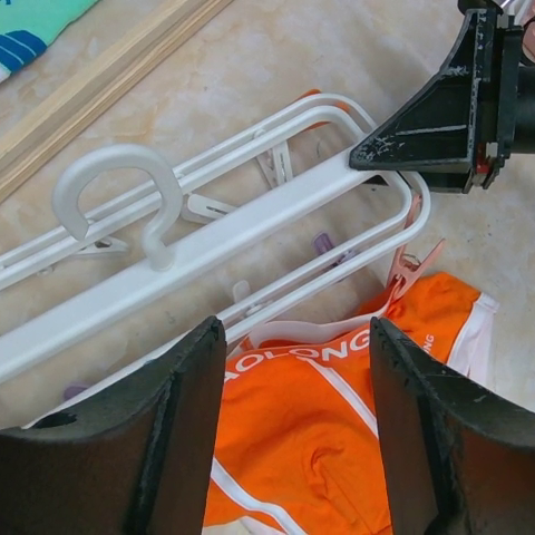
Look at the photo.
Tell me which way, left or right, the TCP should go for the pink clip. right
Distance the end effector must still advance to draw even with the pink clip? about 16.5 centimeters
